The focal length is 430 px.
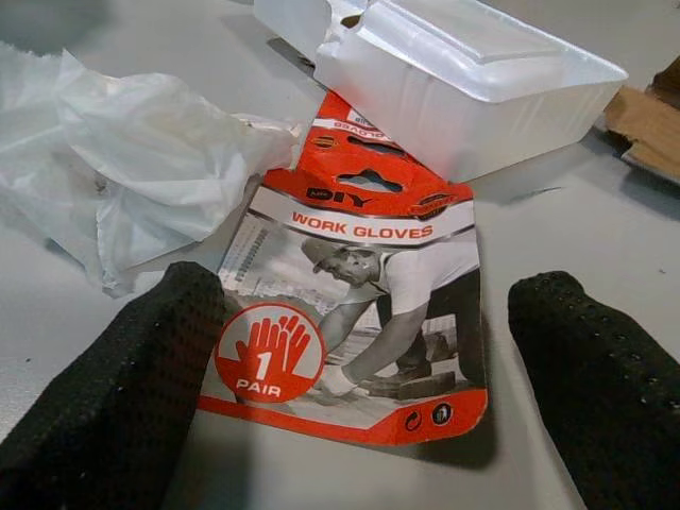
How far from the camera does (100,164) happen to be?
3.63 inches

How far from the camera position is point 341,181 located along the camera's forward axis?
0.426 ft

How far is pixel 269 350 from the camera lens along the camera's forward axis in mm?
92

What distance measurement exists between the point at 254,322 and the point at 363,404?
0.098 ft

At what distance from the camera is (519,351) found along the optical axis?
9.6 cm

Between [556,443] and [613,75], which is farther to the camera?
[613,75]

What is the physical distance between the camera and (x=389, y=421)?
0.271 feet

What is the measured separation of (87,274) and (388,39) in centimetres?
11.0

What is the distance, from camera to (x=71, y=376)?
61 millimetres

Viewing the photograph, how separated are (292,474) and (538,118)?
0.131 metres

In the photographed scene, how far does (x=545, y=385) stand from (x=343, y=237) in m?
0.057

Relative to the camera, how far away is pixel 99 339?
2.71 inches

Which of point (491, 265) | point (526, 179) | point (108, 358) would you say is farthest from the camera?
point (526, 179)

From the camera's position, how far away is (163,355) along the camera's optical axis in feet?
0.225

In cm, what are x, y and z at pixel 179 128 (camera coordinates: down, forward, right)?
(-2.8, 9.6, -3.6)

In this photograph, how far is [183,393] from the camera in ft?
0.246

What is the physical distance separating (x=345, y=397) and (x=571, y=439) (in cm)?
4.2

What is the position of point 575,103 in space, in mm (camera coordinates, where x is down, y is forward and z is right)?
(-54, 152, 86)

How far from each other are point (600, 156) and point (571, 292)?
11.6cm

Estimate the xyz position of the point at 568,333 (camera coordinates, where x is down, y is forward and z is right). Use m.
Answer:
(0.014, 0.074, 0.040)

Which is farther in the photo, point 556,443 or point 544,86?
point 544,86

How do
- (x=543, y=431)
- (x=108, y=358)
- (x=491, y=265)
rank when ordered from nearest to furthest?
(x=108, y=358)
(x=543, y=431)
(x=491, y=265)

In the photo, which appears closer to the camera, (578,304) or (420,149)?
(578,304)
